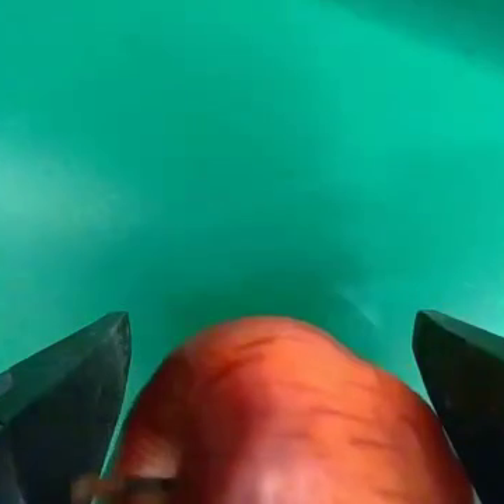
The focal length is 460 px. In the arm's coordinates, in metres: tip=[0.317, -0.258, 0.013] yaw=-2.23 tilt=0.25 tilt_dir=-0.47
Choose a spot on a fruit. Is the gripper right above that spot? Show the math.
Fruit: at (286, 412)
Where the gripper would land: (282, 330)
Offset right in the image ~ -0.001 m
Offset up in the image ~ -0.003 m
Image right, in the arm's axes = (cos(yaw), sin(yaw)) = (cos(-2.23), sin(-2.23)) = (-0.612, -0.790)
Image up, in the arm's axes = (-sin(yaw), cos(yaw)) = (0.790, -0.612)
Move = offset right * image right + offset up * image up = -0.001 * (-0.612, -0.790) + (-0.003) * (0.790, -0.612) = (-0.002, 0.003) m
Target = tip + move = (0.317, -0.258) + (-0.002, 0.003) = (0.315, -0.255) m
Distance to move = sqrt((-0.002)**2 + 0.003**2) = 0.004 m
Lined up (within 0.02 m)? 0.004 < 0.02, so yes
